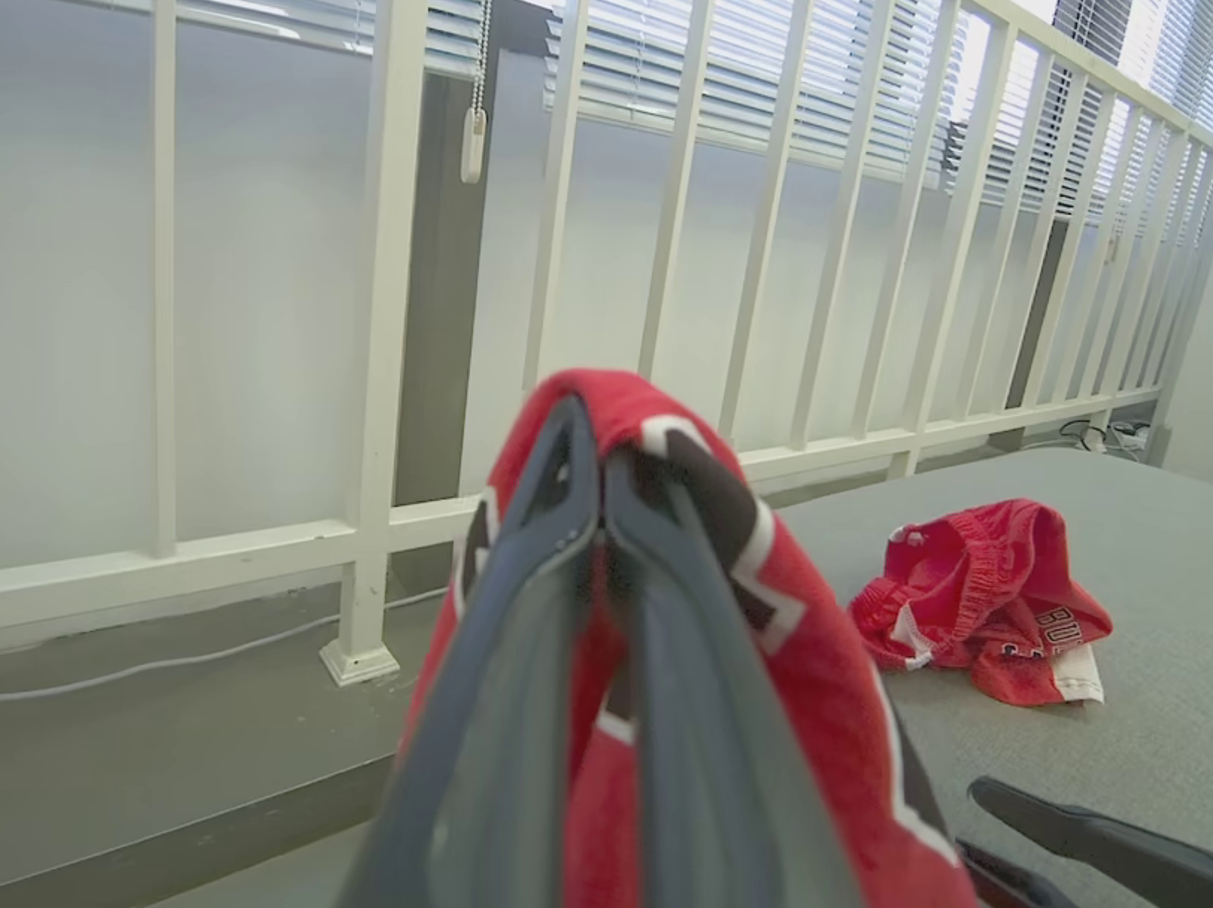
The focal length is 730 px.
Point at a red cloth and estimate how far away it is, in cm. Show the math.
Pixel: (973, 606)
Endpoints: (980, 507), (980, 688)
Apparent size = 688 - 507 = 181 px
Real size ~ 12.0 cm
Distance = focal length * real size / apparent size = 730 * 12.0 / 181 = 48.4 cm
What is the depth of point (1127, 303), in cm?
212.2
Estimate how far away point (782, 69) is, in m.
1.11
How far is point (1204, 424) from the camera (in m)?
2.22
